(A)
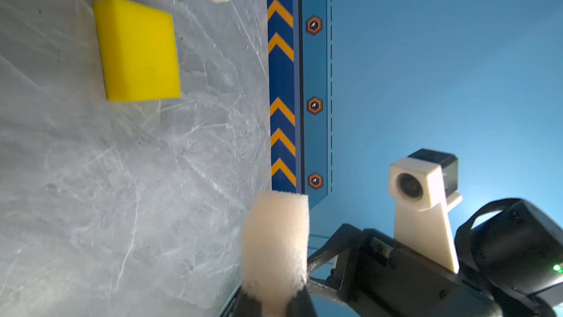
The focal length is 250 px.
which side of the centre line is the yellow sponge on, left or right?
Left.
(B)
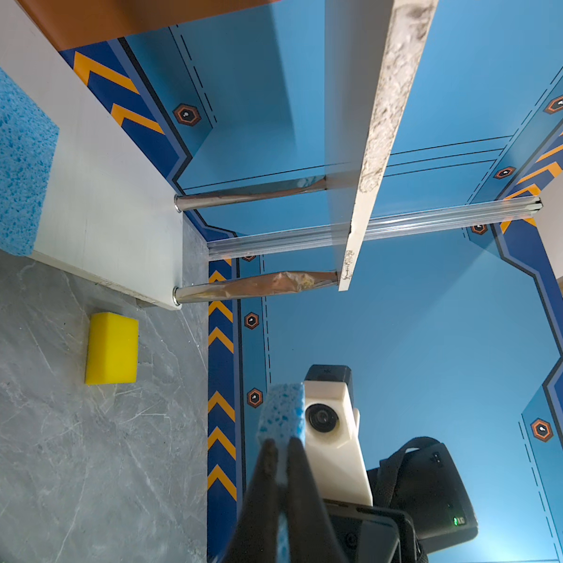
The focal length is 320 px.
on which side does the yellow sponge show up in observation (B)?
Left.
